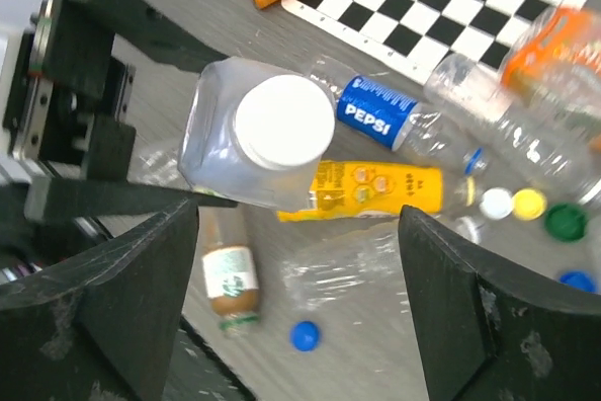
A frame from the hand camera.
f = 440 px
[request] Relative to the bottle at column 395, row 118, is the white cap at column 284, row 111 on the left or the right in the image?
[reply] left
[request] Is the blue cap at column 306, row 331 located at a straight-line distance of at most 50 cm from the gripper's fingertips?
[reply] yes
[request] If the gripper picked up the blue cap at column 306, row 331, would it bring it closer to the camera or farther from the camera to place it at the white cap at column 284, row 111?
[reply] closer
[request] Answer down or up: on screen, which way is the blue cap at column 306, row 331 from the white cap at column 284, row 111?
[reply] down
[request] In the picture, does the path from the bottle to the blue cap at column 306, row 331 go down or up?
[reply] down
